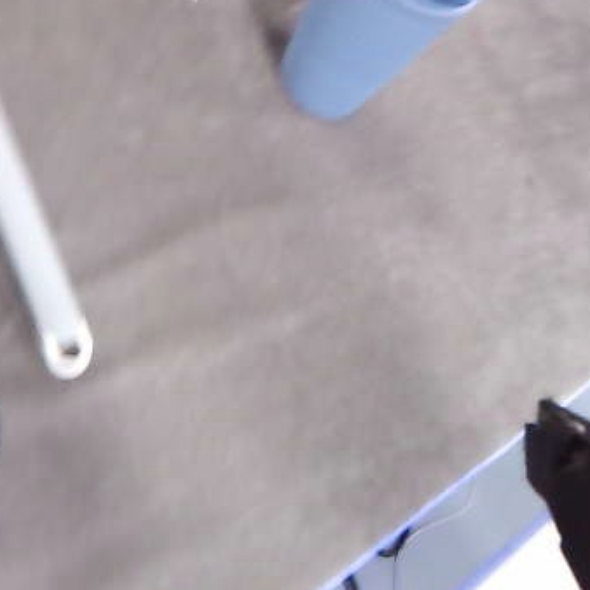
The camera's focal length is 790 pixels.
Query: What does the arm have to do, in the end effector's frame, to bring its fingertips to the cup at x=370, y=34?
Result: 5.4 cm to the right, then 4.2 cm up, then 31.3 cm forward
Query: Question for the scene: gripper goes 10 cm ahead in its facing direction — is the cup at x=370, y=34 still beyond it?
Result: yep
